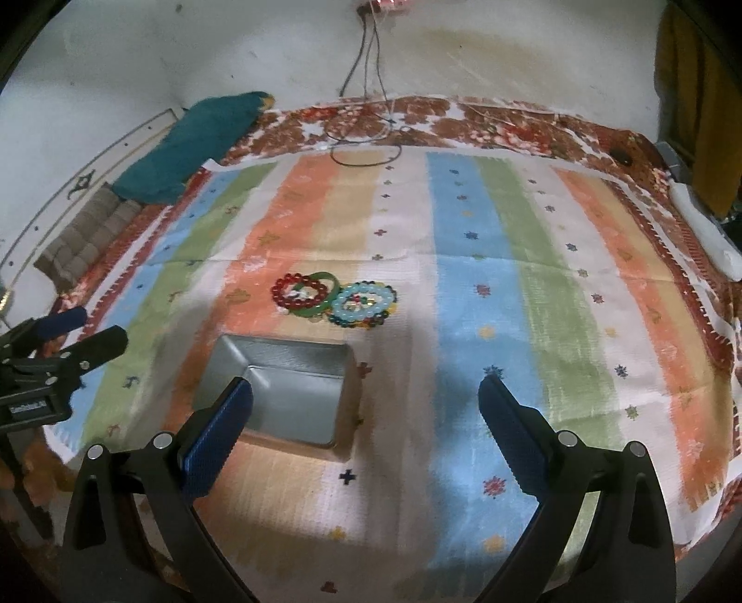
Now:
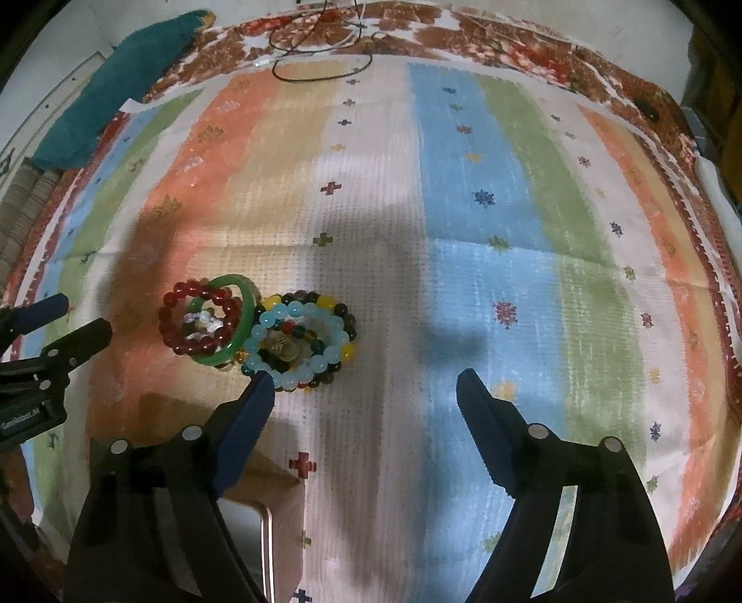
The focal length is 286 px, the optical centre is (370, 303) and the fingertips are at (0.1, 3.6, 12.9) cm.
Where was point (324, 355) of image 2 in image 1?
[379, 306]
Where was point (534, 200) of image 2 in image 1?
[505, 233]
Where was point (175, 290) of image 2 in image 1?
[285, 278]
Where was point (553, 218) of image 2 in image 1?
[517, 243]
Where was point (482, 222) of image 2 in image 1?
[469, 246]
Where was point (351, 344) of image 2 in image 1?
[394, 303]
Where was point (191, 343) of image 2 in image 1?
[298, 302]
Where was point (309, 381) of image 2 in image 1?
[370, 316]
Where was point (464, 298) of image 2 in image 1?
[458, 282]
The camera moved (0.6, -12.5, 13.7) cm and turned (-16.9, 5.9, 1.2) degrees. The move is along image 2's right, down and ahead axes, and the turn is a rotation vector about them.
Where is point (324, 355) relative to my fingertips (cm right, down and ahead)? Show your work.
Same point in image 1: (379, 306)
Lens distortion: small
Corrected for the turn = (379, 306) rotated by (16.9, -5.9, -1.2) degrees = (348, 219)
Shift in y = 219 - 355 = -136 px
Pixels from centre = 219 - 303 = -84 px
Depth = (focal length · move down - pixels from centre · move ahead) / shift = (286 · (-12.5) - (-84) · 13.7) / (-136) = (-3575 - (-1150.8)) / (-136) = -2424.2 / (-136) = 17.8 cm
Right of the camera = (x - centre x) · depth / focal length = (324 - 370) · 17.8 / 286 = -2.9 cm
Down from the camera = (y - centre y) · depth / focal length = (355 - 303) · 17.8 / 286 = 3.2 cm
From the fingertips = (right, down, depth) - fingertips = (-2.9, 3.2, 17.8) - (0.1, 3.6, 12.9) = (-3.0, -0.4, 4.9) cm
Would the fingertips close on that exact spot? no
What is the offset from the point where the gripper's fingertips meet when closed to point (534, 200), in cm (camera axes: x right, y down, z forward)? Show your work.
Same point in image 1: (505, 233)
Lens distortion: too large to triangulate
Estimated depth ≈ 23.8 cm
Right of the camera ≈ 16.4 cm
Down from the camera ≈ -10.3 cm
From the fingertips = (right, down, depth) - fingertips = (16.4, -10.3, 23.8) - (0.1, 3.6, 12.9) = (16.3, -13.9, 10.9) cm
Would the fingertips close on that exact spot? no
